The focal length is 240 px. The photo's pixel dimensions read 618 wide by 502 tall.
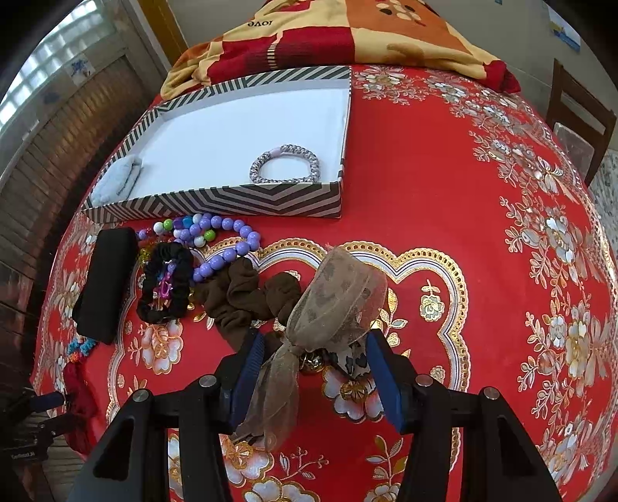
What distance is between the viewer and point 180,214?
185 millimetres

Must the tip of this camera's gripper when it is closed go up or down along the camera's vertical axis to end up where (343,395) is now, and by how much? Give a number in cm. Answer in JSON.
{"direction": "down", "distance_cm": 3.3}

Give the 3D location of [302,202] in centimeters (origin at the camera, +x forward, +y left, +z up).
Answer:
(15.2, 0.6, 4.7)

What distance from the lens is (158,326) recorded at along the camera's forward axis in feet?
0.514

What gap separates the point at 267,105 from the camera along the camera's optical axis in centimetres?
24.7

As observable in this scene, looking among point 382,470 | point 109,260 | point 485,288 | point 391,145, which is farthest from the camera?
point 391,145

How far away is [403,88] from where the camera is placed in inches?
9.38

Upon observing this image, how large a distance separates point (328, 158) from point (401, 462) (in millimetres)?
233

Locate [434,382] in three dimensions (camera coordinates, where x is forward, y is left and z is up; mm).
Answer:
(71, -44, -39)

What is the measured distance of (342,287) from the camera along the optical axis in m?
0.116

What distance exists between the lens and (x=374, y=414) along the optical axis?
116mm

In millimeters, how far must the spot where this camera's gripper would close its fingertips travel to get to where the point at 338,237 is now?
71

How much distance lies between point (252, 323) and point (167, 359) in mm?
79

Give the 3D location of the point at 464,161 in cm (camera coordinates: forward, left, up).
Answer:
(17.4, -14.6, 10.7)

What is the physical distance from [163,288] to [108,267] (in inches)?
2.53

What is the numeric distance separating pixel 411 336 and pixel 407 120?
0.735ft

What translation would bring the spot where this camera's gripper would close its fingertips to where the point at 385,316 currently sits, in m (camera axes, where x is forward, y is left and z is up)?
(0.007, -0.043, 0.011)

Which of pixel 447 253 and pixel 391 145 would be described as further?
pixel 391 145

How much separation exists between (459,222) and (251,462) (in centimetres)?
22.1

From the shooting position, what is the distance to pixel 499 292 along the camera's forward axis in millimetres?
128

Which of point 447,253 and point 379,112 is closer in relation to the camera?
point 447,253

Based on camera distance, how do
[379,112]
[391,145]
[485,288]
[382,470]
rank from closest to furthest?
[382,470], [485,288], [391,145], [379,112]

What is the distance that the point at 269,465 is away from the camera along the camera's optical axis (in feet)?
0.363

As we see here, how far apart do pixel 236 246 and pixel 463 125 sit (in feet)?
0.918

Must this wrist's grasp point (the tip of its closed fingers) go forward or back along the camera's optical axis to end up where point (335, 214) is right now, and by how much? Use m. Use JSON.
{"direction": "forward", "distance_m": 0.032}

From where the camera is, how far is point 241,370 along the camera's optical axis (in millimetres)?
82

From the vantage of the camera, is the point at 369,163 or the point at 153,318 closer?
the point at 153,318
